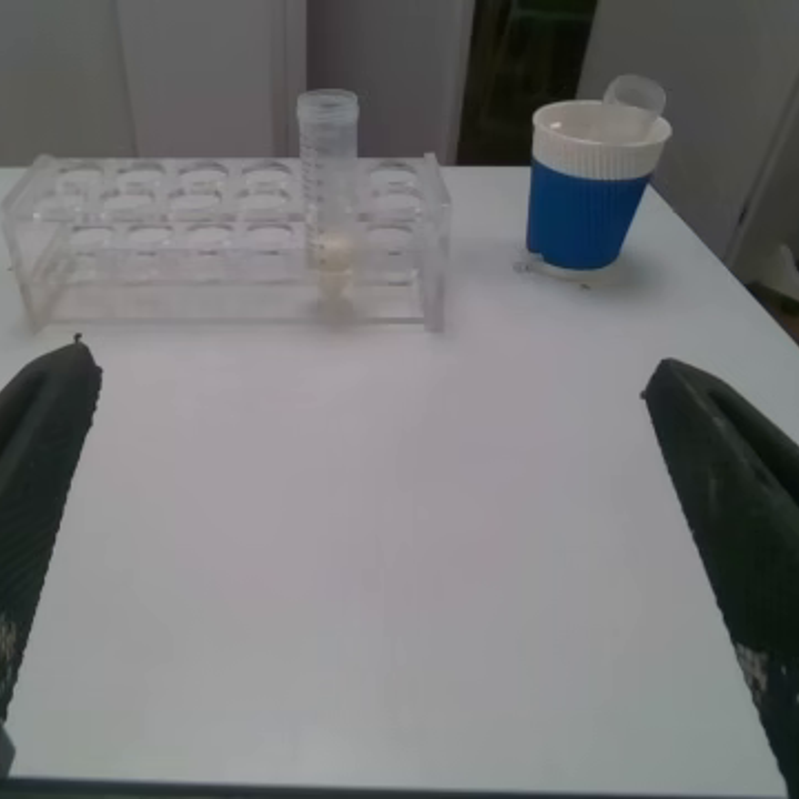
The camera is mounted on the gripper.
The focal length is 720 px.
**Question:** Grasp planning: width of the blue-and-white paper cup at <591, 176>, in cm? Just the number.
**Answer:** 6.3

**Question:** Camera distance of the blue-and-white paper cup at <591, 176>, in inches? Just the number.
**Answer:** 16.1

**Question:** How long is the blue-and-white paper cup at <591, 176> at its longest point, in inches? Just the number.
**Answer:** 3.9

